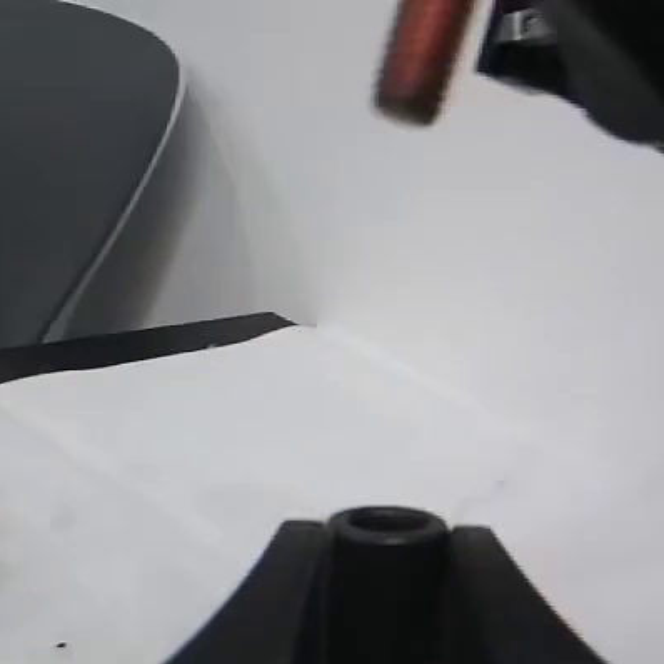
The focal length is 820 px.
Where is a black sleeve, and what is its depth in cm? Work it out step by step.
Pixel: (377, 651)
Edges: (325, 639), (445, 643)
Size in pixels = √((445 − 325)² + (643 − 639)²) = 120 px
True size ≈ 1.6 cm
Depth = focal length × true size / size in pixels = 820 × 1.6 / 120 = 10.9 cm
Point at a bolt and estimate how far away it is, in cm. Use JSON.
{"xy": [422, 59], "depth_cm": 8.9}
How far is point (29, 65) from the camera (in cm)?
95.7
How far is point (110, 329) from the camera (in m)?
1.077
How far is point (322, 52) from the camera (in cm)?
83.4
